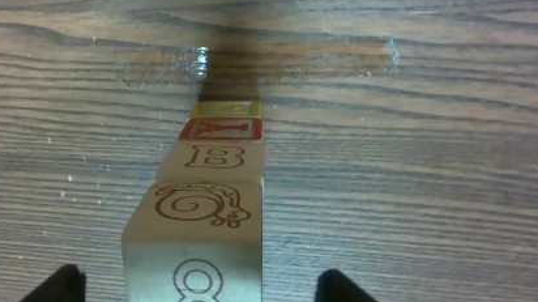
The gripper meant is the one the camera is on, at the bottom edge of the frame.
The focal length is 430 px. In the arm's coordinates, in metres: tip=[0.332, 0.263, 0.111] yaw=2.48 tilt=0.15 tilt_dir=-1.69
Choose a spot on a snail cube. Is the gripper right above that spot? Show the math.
Snail cube: at (193, 228)
Going straight down, the gripper lands at: (210, 289)
Gap right in the image ≈ -0.004 m
Gap up in the image ≈ 0.015 m
Image right, in the arm's axes = (cos(yaw), sin(yaw)) = (cos(2.48), sin(2.48)) = (-0.789, 0.614)
Image up, in the arm's axes = (-sin(yaw), cos(yaw)) = (-0.614, -0.789)
Move = gap right × image right + gap up × image up = -0.004 × (-0.789, 0.614) + 0.015 × (-0.614, -0.789) = (-0.006, -0.014) m
New position = tip + move = (0.332, 0.263) + (-0.006, -0.014) = (0.326, 0.249) m
Length of the move = √((-0.006)² + (-0.014)²) = 0.015 m
Lined up (within 0.02 m)? 0.015 < 0.02, so yes
